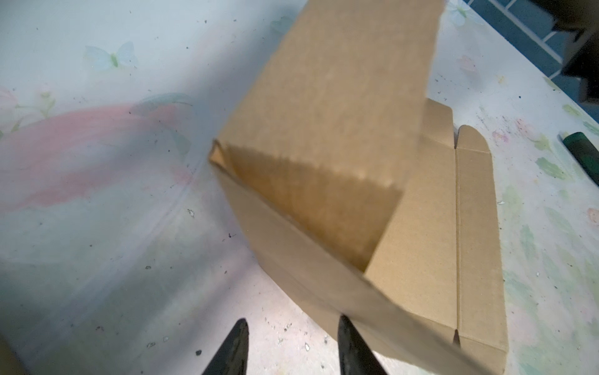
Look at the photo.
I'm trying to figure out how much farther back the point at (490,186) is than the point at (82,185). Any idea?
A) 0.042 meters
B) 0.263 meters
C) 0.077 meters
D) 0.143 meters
C

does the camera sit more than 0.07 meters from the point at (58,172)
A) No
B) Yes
B

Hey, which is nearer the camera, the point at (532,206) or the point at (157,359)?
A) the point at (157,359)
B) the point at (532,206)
A

